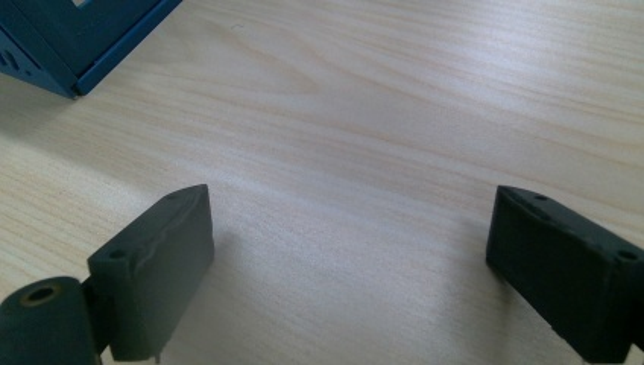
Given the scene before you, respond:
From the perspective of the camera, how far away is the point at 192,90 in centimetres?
13.4

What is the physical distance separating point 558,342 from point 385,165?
7.1 cm

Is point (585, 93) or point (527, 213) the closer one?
point (527, 213)

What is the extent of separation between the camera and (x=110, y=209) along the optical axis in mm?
109

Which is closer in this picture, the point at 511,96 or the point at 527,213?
the point at 527,213

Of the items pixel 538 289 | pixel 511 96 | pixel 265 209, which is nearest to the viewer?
pixel 538 289

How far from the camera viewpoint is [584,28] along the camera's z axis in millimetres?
153

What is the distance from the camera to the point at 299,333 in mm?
90

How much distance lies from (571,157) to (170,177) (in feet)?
0.469

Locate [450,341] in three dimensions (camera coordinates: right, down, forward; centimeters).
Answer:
(3.5, 4.3, 8.9)

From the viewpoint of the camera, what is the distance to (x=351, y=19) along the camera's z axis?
0.155 metres

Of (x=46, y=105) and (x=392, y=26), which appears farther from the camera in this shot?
(x=392, y=26)

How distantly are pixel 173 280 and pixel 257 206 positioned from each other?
42 millimetres

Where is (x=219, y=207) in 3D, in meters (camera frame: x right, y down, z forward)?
(-0.034, 0.008, 0.110)

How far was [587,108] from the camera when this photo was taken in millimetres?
129

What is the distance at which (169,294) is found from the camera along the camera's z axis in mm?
70

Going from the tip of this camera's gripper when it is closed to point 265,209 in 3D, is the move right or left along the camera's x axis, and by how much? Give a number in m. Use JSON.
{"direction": "left", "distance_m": 0.027}

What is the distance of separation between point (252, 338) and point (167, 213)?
0.042 metres

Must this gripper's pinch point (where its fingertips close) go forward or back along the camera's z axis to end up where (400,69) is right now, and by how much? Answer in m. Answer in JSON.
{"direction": "forward", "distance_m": 0.027}

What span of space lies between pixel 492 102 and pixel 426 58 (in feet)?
0.111

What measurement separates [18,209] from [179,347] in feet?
0.245

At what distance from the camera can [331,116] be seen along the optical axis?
128 millimetres

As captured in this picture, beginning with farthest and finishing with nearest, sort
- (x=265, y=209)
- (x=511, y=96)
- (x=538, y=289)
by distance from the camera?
(x=511, y=96) → (x=265, y=209) → (x=538, y=289)

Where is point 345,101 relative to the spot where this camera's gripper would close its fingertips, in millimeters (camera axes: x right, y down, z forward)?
(1, -39, 19)

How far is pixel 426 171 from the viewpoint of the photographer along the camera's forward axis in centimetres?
11.5

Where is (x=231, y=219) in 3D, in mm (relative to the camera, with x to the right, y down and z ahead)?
(-29, 12, 107)

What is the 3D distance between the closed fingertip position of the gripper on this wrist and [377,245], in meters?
0.019
